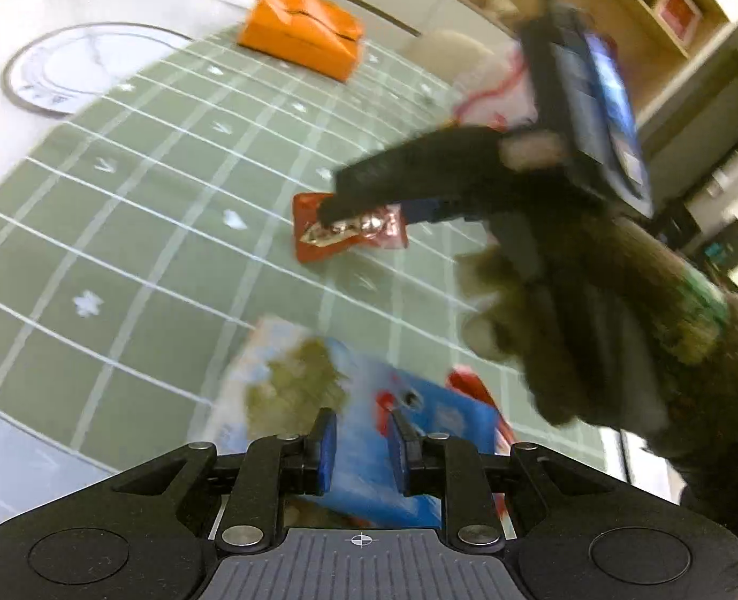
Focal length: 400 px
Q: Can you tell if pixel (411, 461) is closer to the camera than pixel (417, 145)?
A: Yep.
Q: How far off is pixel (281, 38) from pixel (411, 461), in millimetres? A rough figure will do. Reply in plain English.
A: Straight-line distance, pixel (411, 461) to pixel (281, 38): 493 millimeters.
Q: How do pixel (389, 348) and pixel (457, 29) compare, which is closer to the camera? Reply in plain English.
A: Between pixel (457, 29) and pixel (389, 348), the nearer to the camera turns out to be pixel (389, 348).
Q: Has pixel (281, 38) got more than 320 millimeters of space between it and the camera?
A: Yep.
